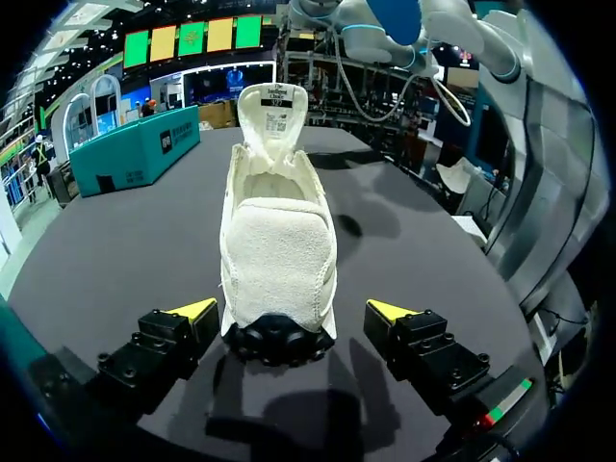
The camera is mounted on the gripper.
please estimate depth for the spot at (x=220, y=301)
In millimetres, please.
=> 169 millimetres.
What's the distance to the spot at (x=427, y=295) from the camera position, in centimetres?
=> 18.2 centimetres.
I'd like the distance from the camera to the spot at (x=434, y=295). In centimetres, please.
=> 18.3 centimetres.
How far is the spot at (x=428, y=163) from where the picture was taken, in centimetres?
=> 305.7 centimetres.
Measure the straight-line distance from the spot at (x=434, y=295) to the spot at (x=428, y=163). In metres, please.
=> 3.842 metres.
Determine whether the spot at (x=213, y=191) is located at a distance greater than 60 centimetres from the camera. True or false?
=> False.
